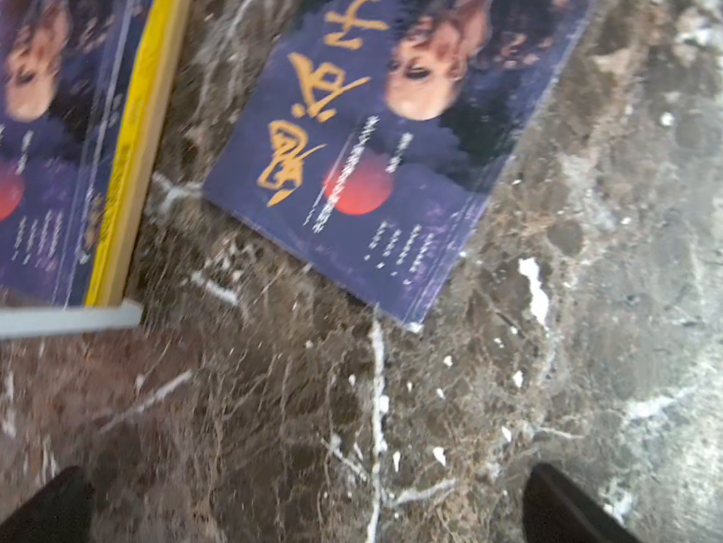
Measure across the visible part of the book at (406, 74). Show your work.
Physical span ≈ 14.4 cm
Endpoints: (295, 17), (520, 133)
Span in pixels = √((520 − 295)² + (133 − 17)²) = 253 px
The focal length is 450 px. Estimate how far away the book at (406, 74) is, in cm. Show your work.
Depth = focal length × physical span ÷ span in pixels = 450 × 14.4 ÷ 253 = 25.6 cm
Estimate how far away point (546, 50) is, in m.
0.23
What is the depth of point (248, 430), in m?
0.28
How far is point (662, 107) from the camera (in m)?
0.22
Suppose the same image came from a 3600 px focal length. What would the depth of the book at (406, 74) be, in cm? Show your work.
Depth = focal length × physical span ÷ span in pixels = 3600 × 14.4 ÷ 253 = 204.9 cm
